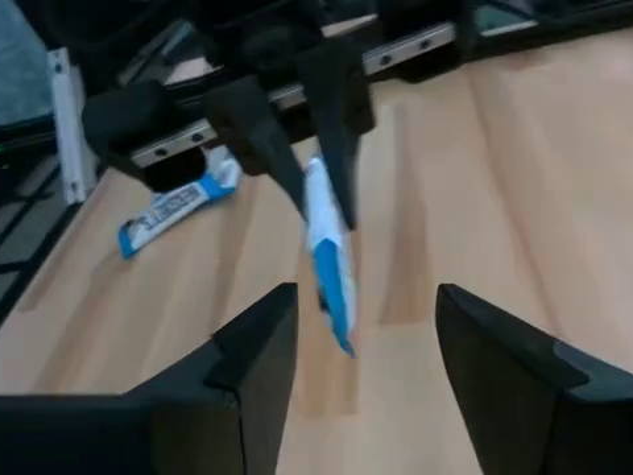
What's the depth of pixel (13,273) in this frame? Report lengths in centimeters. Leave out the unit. 195
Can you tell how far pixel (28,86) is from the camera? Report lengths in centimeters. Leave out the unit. 254
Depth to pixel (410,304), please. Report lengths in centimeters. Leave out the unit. 24
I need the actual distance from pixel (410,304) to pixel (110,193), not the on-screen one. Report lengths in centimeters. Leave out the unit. 32
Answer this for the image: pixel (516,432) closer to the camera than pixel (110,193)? yes
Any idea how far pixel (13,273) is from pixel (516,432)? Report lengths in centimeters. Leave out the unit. 233
